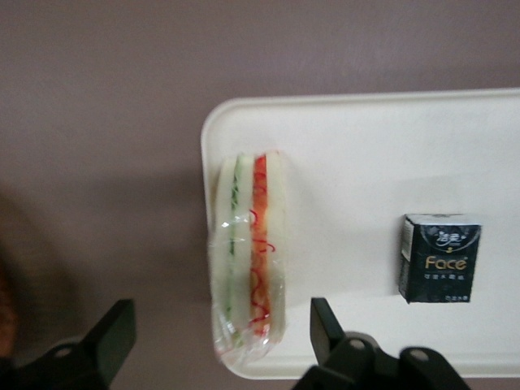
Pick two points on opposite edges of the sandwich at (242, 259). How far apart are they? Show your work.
Physical size ≈ 5.1 cm
Endpoints: (209, 259), (284, 260)
Apparent size = sqrt((284 - 209)^2 + (260 - 259)^2) = 75 px
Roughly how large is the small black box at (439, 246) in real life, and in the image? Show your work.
Physical size ≈ 7.4 cm
Endpoints: (438, 302), (441, 216)
Apparent size = sqrt((441 - 438)^2 + (302 - 216)^2) = 86 px
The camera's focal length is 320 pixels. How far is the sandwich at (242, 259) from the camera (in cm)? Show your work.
Depth = focal length * physical size / apparent size = 320 * 5.1 / 75 = 21.8 cm
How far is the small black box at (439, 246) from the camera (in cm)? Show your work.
Depth = focal length * physical size / apparent size = 320 * 7.4 / 86 = 27.5 cm
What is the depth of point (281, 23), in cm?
24.1
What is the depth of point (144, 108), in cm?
26.1
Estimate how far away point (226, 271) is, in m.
0.206
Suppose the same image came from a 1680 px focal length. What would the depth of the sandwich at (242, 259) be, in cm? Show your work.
Depth = focal length * physical size / apparent size = 1680 * 5.1 / 75 = 114.2 cm
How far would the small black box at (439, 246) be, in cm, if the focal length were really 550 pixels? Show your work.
Depth = focal length * physical size / apparent size = 550 * 7.4 / 86 = 47.3 cm
